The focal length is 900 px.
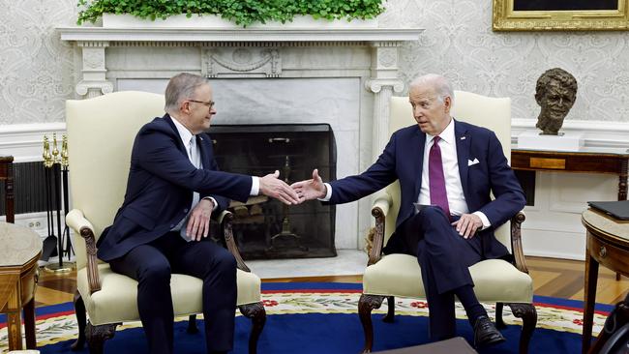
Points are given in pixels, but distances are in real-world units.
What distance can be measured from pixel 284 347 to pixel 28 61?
2900mm

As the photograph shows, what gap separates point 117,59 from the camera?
6035mm

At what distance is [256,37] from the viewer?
19.7 ft

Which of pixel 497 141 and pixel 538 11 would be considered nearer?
pixel 497 141

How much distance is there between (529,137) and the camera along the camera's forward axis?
5.98 meters

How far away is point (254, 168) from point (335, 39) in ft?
3.46

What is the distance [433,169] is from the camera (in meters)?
4.27

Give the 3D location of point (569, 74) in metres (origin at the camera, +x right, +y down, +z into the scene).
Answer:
(1.68, -0.67, 5.94)

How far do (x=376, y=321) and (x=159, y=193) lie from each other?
146cm

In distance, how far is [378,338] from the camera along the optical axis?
4453mm

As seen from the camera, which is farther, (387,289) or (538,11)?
(538,11)

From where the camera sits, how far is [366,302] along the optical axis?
4.01m

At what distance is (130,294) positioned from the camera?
3.66 meters

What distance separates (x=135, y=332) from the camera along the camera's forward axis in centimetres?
451

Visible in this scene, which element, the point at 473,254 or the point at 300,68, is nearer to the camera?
the point at 473,254

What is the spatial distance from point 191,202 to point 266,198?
234 cm

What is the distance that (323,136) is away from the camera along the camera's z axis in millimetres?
6387

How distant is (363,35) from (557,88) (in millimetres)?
1338

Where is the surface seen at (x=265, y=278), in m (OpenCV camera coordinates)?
(-0.31, 0.64, 5.75)

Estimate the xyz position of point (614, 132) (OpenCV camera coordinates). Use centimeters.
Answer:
(206, -31, 620)

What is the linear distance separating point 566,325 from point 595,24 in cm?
244
